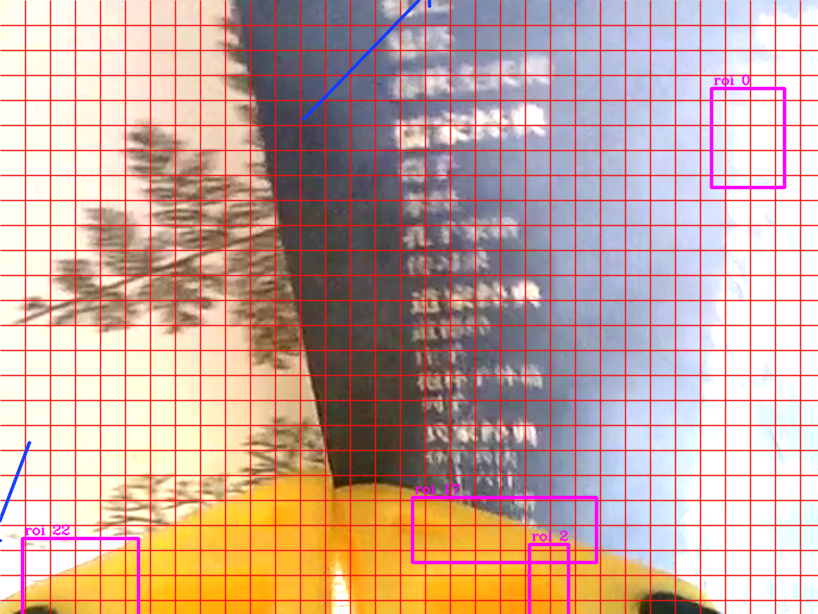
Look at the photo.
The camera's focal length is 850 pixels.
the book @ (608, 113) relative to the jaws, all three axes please Approximately 2.0 centimetres to the right, 4.9 centimetres up and 0.6 centimetres back.
